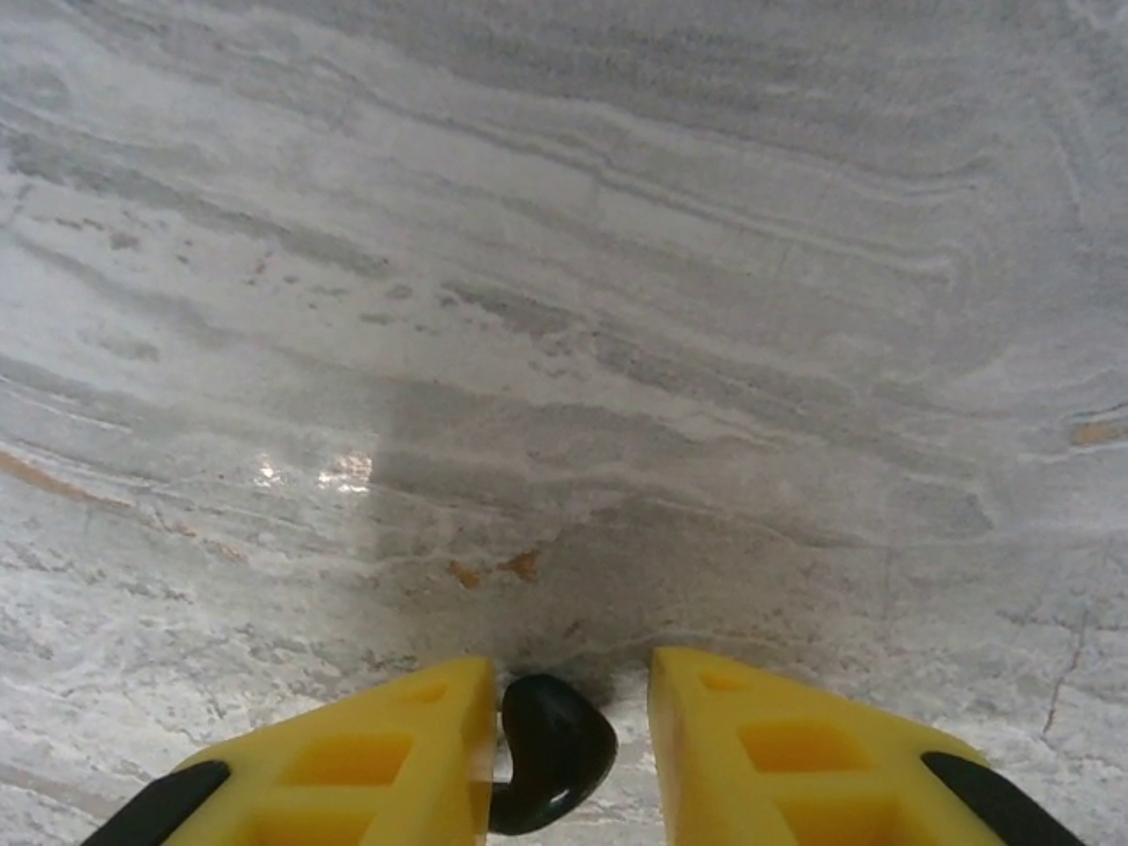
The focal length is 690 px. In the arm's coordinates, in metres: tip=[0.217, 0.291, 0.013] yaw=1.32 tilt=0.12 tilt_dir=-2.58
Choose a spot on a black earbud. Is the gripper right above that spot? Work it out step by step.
Black earbud: pixel (556, 746)
Spot straight below the gripper: (574, 684)
Gap right in the picture ≈ -0.001 m
Gap up in the picture ≈ -0.001 m
Picture right, in the arm's axes = (cos(yaw), sin(yaw)) = (cos(1.32), sin(1.32)) = (0.248, 0.969)
Picture up, in the arm's axes = (-sin(yaw), cos(yaw)) = (-0.969, 0.248)
Move = gap right × picture right + gap up × picture up = -0.001 × (0.248, 0.969) + (-0.001) × (-0.969, 0.248) = (0.001, -0.001) m
Target = tip + move = (0.217, 0.291) + (0.001, -0.001) = (0.218, 0.290) m
Distance to move = √(0.001² + (-0.001)²) = 0.001 m
Lined up (within 0.02 m)? 0.001 < 0.02, so yes
